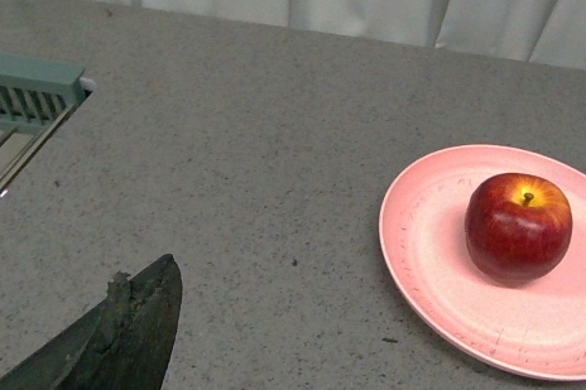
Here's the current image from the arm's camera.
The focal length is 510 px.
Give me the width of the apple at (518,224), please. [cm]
~7.4 cm
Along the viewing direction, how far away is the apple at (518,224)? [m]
~0.352 m
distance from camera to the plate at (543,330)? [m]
~0.371 m
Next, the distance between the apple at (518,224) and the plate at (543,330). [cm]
~8.6 cm
